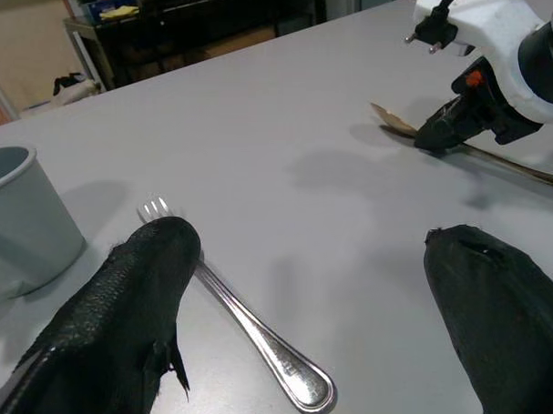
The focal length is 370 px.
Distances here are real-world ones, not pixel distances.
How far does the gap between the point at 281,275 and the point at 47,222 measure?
16.0 centimetres

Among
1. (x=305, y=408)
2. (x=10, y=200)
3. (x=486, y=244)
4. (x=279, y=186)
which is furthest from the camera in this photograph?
(x=279, y=186)

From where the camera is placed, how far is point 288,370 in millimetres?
181

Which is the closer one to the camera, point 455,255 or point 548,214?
point 455,255

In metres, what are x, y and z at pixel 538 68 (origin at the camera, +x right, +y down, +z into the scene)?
(0.144, -0.076, 0.201)

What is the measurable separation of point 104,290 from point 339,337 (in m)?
0.152

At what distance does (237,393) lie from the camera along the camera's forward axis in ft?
0.580

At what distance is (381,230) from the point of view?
0.250 m

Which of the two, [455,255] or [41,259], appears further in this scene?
[41,259]

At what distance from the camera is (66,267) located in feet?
0.870

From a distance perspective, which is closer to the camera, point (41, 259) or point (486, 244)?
point (486, 244)

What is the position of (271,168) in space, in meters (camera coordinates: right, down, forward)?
(-0.004, -0.034, 0.335)

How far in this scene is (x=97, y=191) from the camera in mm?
354

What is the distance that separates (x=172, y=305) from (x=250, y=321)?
0.130 meters

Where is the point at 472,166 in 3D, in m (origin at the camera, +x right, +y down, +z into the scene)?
(0.155, -0.032, 0.291)

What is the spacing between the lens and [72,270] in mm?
267

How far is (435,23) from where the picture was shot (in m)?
0.220

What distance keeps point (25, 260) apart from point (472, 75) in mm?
318

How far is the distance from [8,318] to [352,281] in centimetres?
22.0

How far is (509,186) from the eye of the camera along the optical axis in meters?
0.264

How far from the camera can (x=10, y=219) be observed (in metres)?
0.224

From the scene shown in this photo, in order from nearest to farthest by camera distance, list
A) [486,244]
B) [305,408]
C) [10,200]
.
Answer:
[486,244]
[305,408]
[10,200]

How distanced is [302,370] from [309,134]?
253 mm
